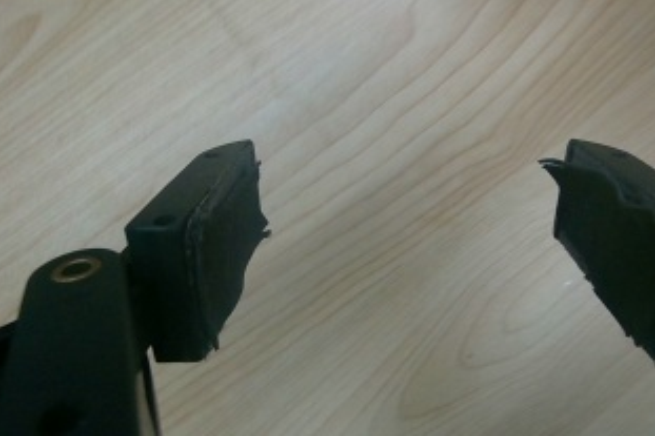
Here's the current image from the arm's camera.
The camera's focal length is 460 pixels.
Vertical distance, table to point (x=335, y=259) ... 0.00 meters
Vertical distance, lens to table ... 0.18 meters
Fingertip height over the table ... 0.08 meters
